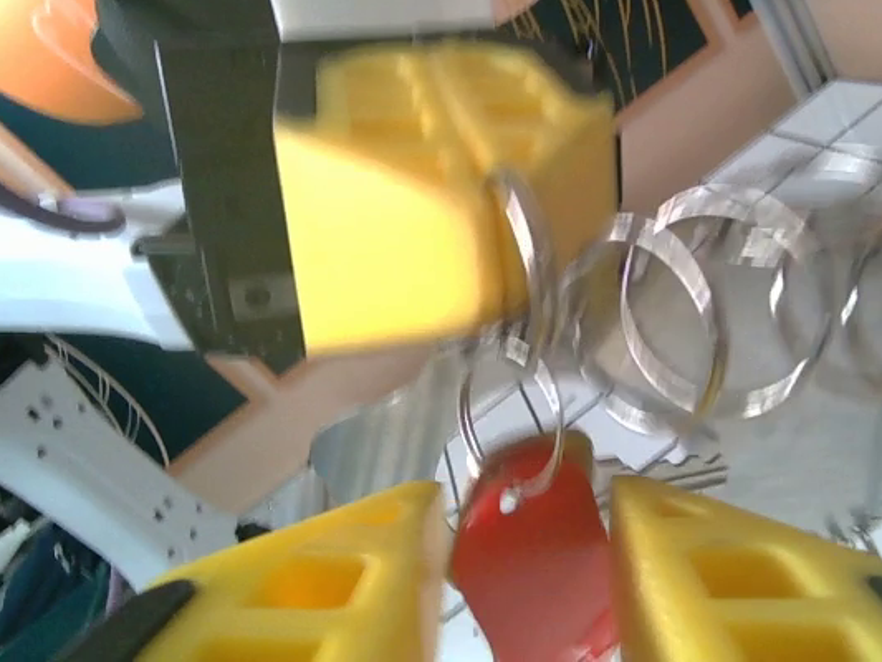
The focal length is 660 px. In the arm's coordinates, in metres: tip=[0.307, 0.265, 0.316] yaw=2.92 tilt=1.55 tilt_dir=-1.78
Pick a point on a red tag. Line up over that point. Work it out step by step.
Red tag: at (530, 566)
Going straight down, the gripper lands at: (557, 546)
Gap right in the image: about -0.008 m
Gap up in the image: about 0.002 m
Image right, in the arm's axes = (cos(yaw), sin(yaw)) = (cos(2.92), sin(2.92)) = (-0.976, 0.220)
Image up, in the arm's axes = (-sin(yaw), cos(yaw)) = (-0.220, -0.976)
Move = gap right * image right + gap up * image up = -0.008 * (-0.976, 0.220) + 0.002 * (-0.220, -0.976) = (0.007, -0.004) m
New position = tip + move = (0.307, 0.265) + (0.007, -0.004) = (0.314, 0.261) m
Distance to move = sqrt(0.007^2 + (-0.004)^2) = 0.008 m
Lined up already (within 0.02 m)? 0.008 < 0.02, so yes
